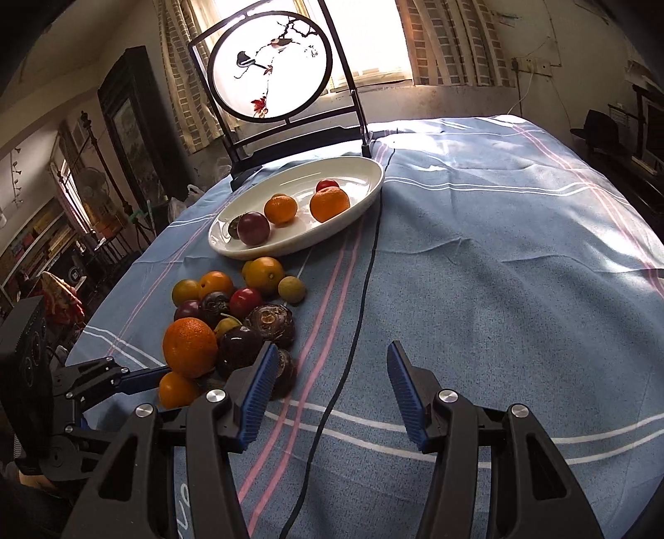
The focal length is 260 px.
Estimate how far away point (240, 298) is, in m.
0.203
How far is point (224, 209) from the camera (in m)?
0.375
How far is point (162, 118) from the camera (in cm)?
114.1
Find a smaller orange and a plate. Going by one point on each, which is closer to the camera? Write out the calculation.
Smaller orange: pixel (280, 208), depth ≈ 30.7 cm
Plate: pixel (358, 176), depth ≈ 35.4 cm
Comparison: 30.7 < 35.4
Closer to the camera: smaller orange
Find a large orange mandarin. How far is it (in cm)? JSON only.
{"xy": [190, 341], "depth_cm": 15.0}
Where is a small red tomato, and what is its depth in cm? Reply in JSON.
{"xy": [247, 298], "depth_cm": 20.3}
